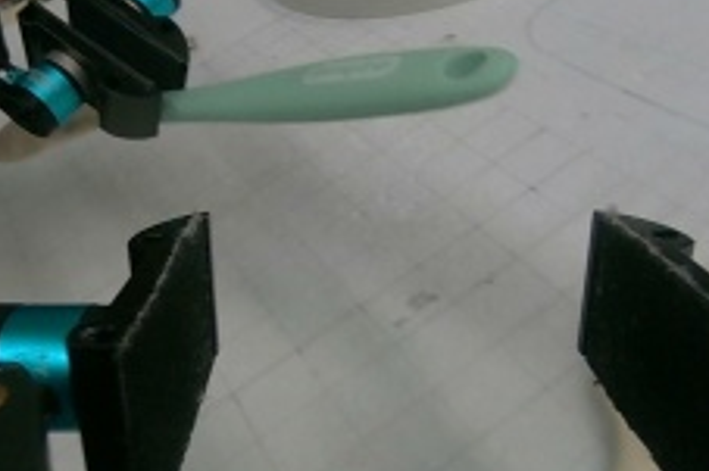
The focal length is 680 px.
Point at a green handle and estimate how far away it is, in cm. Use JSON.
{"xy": [379, 85], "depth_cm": 13.2}
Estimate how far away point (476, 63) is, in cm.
12.2
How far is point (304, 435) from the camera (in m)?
0.190
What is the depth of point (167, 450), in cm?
8.0
